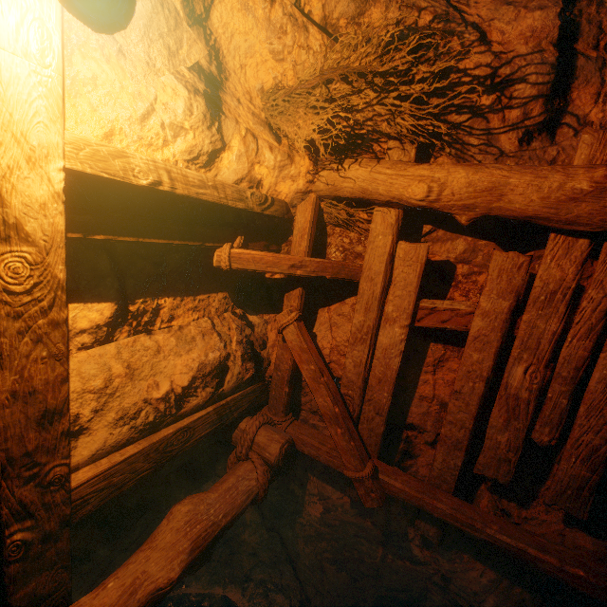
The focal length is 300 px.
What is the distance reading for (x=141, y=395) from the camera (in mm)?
2184

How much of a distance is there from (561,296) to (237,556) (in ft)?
16.6

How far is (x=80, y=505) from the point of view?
71.9 inches

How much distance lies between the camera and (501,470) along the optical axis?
2461 millimetres

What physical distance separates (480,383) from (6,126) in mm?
3122

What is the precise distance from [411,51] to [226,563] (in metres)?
6.29

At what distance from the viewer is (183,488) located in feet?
10.4

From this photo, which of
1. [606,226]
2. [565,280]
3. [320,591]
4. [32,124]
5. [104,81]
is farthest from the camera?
[320,591]

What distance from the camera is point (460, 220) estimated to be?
2.23 m

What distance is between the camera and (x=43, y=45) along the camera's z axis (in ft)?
3.72

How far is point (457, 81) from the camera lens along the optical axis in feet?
8.11

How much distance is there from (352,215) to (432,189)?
958 millimetres

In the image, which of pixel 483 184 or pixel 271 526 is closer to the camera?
pixel 483 184

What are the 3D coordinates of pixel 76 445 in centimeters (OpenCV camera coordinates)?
(-137, 86, 183)

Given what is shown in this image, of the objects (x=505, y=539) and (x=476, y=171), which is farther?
(x=505, y=539)

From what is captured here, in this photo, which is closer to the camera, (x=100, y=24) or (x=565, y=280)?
(x=100, y=24)

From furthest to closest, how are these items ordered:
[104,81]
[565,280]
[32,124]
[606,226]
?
1. [565,280]
2. [606,226]
3. [104,81]
4. [32,124]

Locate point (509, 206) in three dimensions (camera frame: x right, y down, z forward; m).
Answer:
(1.37, -0.65, 2.02)

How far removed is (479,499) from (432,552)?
763mm

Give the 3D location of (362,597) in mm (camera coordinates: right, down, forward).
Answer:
(699, 3474, 3580)

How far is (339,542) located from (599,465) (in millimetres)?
2780

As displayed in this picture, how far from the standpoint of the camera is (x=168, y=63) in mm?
1982

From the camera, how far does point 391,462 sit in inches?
127
